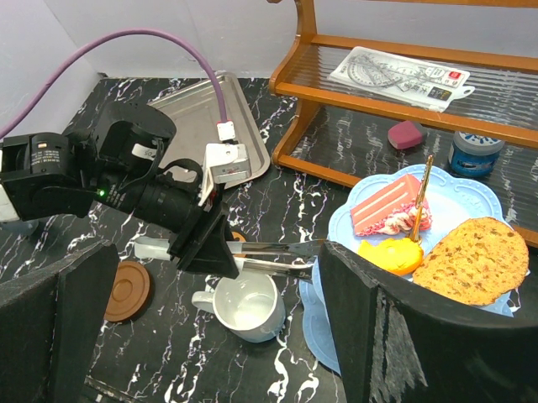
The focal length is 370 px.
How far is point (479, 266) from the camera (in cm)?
28.9
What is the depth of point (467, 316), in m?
0.072
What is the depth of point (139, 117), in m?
0.354
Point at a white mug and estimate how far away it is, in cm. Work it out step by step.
Position in the image: (245, 301)
Edges: (219, 282), (281, 325)
Apparent size = sqrt((281 - 219)**2 + (325 - 282)**2) = 75 px
Physical size ~ 10.3 cm
Depth = focal length * physical size / apparent size = 370 * 10.3 / 75 = 50.8 cm
